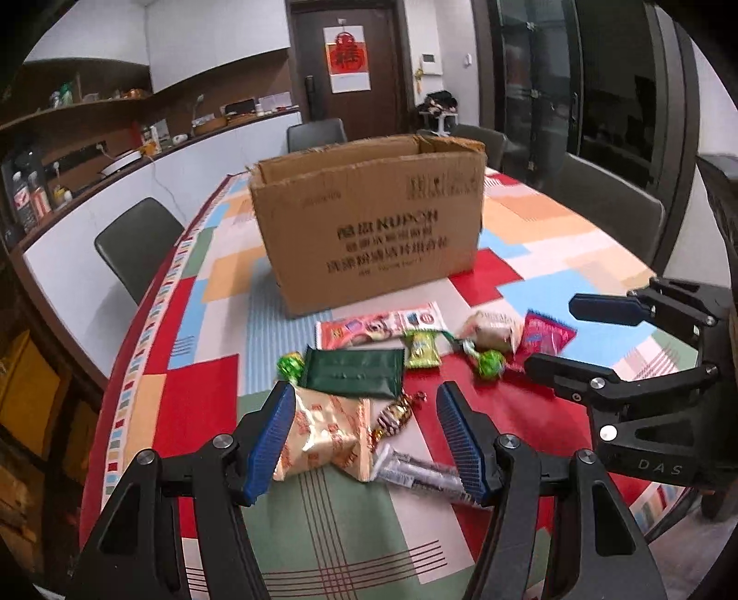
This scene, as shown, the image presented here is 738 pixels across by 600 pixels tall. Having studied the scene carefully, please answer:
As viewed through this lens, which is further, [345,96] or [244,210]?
[345,96]

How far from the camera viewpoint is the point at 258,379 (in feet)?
0.825

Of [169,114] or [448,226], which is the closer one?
[448,226]

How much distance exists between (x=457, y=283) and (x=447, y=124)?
2.194 meters

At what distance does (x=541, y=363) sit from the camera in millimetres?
124

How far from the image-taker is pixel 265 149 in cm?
167.1

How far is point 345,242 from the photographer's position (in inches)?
10.23

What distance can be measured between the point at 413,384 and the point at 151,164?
1727mm

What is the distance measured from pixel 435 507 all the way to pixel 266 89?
2450 mm

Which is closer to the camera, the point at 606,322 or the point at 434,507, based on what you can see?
the point at 606,322

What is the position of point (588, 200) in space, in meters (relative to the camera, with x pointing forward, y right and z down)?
(0.508, 0.559, -0.288)

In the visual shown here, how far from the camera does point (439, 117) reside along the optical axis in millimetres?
1773

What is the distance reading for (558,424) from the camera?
0.181 metres

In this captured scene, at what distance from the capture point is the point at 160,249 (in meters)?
0.725

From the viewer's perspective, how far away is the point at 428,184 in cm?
24.2

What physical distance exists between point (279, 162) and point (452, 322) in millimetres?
283

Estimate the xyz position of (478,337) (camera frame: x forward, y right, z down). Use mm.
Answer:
(239, 100, 20)
